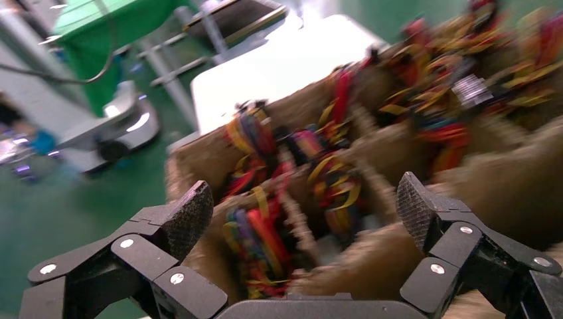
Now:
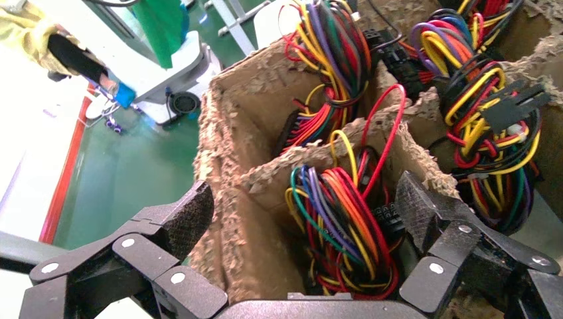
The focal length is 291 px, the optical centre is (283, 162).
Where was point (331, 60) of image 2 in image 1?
[252, 145]
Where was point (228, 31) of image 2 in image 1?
[161, 83]
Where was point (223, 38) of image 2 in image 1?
[156, 88]
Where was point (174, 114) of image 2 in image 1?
[102, 162]
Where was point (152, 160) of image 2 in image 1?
[72, 211]
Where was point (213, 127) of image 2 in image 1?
[178, 184]
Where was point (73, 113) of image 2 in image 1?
out of view
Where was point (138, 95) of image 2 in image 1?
[61, 142]
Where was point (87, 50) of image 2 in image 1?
[1, 94]
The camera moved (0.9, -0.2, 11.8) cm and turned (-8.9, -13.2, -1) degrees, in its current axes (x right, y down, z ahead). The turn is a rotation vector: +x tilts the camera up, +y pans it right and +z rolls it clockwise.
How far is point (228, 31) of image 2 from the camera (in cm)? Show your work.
In image 1: (161, 83)
Lens distortion: small
Without the rotation = (161, 83) rotated by (8.9, 13.2, 1) degrees = (231, 37)
Disparity in y = 37 − 31 = 6 px, too small to triangulate
Depth by eye ≈ 225.6 cm
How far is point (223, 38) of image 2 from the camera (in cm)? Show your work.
In image 1: (156, 88)
Lens distortion: small
Without the rotation = (156, 88) rotated by (8.9, 13.2, 1) degrees = (227, 43)
Disparity in y = 43 − 38 = 5 px, too small to triangulate
Depth by eye ≈ 222.5 cm
